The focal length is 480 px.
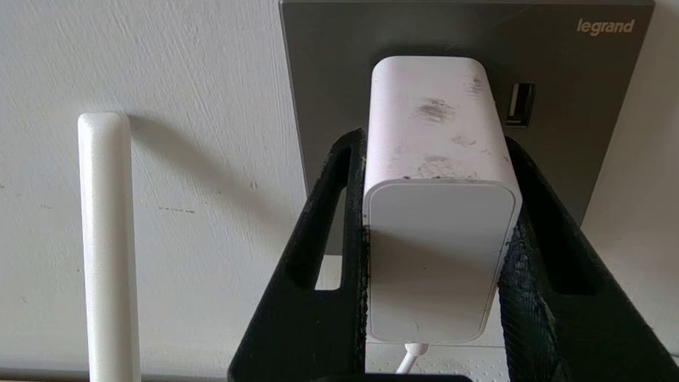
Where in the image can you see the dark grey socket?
[577,117]

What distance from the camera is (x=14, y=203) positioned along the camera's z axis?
0.631 feet

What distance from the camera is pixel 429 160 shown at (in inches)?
3.60

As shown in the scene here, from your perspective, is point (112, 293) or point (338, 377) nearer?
point (338, 377)

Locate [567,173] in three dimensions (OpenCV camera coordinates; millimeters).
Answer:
(68, -5, 136)

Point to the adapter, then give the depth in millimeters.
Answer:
(437, 205), 91 millimeters

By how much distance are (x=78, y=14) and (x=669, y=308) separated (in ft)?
0.742

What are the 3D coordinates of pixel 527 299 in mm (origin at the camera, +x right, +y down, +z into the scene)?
(33, 19, 82)

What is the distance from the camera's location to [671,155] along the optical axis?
134 mm

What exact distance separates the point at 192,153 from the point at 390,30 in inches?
3.22

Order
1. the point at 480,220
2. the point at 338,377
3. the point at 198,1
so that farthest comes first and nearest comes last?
1. the point at 198,1
2. the point at 480,220
3. the point at 338,377

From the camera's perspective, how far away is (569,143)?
0.424 feet

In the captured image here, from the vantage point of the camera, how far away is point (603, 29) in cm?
10.6

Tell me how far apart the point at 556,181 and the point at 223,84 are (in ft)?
0.338

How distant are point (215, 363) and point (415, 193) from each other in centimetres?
19.8

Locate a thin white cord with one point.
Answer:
[408,360]

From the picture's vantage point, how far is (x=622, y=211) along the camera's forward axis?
0.151 meters

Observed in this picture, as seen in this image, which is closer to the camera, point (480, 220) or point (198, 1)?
point (480, 220)

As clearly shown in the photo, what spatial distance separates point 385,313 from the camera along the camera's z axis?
11.4 centimetres

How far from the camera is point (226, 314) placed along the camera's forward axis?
221 millimetres
